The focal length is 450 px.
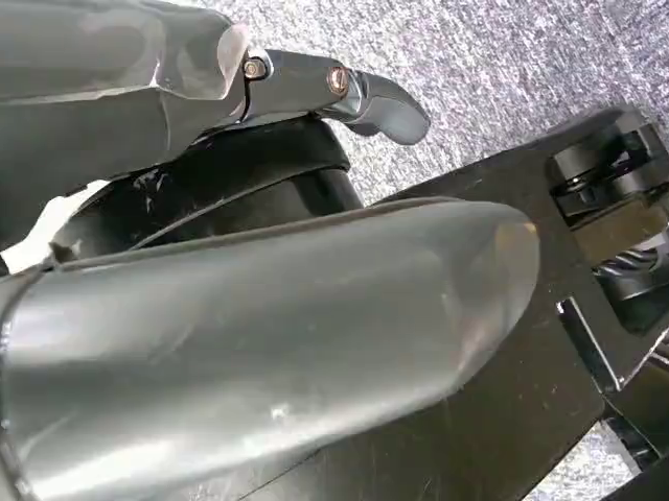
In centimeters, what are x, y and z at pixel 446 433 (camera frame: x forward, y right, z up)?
(12.2, 3.0, -5.0)

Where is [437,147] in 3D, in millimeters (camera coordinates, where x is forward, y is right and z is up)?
(653, 147, 148)

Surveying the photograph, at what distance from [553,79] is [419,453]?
551mm

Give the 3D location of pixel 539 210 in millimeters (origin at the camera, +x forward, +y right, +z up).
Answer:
(154, 69, 14)

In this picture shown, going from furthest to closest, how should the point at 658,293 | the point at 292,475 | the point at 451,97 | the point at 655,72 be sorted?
the point at 451,97 > the point at 655,72 > the point at 658,293 > the point at 292,475

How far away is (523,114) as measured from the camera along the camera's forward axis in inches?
22.57

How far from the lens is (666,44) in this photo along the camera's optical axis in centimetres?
47.6

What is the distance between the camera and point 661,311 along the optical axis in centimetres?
17.2

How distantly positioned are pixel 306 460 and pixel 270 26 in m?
0.784

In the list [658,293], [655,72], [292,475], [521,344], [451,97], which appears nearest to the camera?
[292,475]

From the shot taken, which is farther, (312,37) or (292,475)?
(312,37)

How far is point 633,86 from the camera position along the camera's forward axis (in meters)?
0.501

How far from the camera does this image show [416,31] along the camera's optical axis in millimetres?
619

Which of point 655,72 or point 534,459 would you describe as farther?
point 655,72

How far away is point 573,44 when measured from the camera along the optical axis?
1.708 ft

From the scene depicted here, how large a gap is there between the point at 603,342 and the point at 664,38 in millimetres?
480

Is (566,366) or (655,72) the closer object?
(566,366)

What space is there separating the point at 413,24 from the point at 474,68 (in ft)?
0.352

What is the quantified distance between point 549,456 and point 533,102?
527 mm

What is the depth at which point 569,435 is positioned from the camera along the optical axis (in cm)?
13.8

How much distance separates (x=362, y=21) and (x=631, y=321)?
2.023ft

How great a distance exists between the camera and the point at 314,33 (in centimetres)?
71.3

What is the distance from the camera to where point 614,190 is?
182mm
